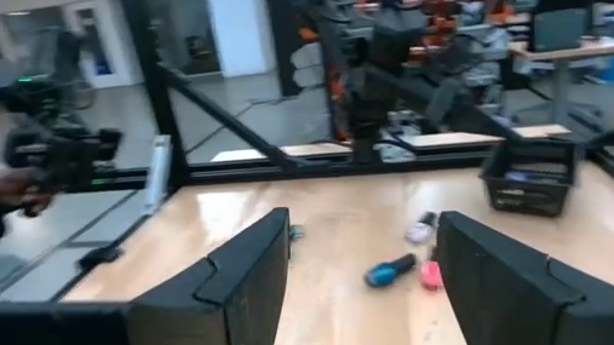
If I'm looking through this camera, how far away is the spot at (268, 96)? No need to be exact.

about 438 cm

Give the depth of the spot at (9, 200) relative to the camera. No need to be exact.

about 51 cm

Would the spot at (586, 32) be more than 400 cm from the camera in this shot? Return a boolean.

false

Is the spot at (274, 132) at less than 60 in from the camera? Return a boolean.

false

